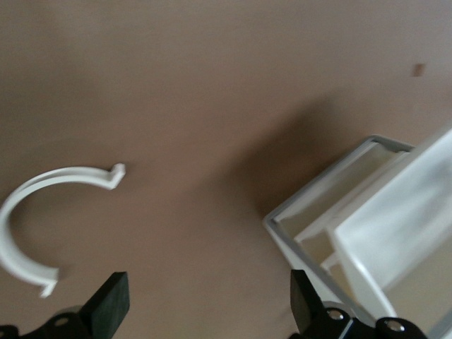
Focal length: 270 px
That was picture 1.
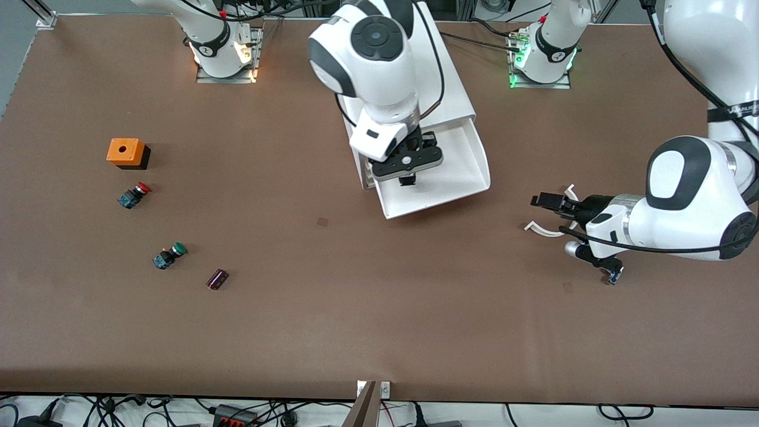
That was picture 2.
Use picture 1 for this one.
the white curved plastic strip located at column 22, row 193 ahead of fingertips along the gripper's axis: 14.2 cm
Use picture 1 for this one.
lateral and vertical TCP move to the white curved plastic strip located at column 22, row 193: 22.1 cm to the left, 2.7 cm up
